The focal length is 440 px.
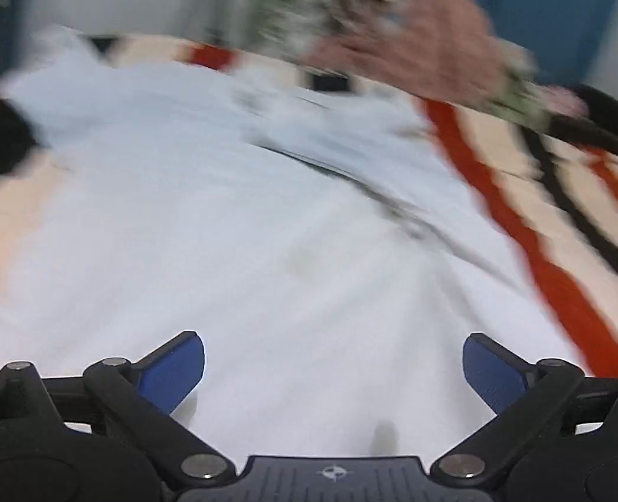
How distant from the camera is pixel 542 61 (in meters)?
1.758

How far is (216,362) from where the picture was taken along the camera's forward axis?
0.227 metres

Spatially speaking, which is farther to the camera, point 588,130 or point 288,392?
point 588,130

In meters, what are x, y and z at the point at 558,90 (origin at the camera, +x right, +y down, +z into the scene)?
(1.052, -0.674, 1.552)

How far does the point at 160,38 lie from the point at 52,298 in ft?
1.892

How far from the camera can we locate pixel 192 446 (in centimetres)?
6.7

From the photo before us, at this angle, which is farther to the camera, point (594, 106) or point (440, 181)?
point (594, 106)

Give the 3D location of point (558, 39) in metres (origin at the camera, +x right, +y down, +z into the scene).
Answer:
(1.193, -1.017, 1.689)

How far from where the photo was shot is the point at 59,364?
0.199 metres

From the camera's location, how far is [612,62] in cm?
166.4

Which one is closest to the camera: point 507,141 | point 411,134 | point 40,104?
point 40,104

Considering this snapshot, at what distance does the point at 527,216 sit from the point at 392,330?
364mm

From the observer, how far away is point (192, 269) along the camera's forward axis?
0.924 ft

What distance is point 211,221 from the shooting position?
32.8cm

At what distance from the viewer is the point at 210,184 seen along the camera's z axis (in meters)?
0.366

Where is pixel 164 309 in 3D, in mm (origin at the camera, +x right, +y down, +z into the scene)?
(-85, 35, 249)

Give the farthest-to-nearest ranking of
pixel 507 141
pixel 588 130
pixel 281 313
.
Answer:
1. pixel 588 130
2. pixel 507 141
3. pixel 281 313

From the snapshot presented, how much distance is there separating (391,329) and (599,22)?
2.283 m

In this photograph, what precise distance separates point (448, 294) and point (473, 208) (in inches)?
7.48

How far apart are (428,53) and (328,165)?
911 millimetres

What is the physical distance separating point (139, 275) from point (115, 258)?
25 millimetres

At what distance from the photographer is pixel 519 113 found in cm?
137.2

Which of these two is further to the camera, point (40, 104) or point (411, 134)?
point (411, 134)
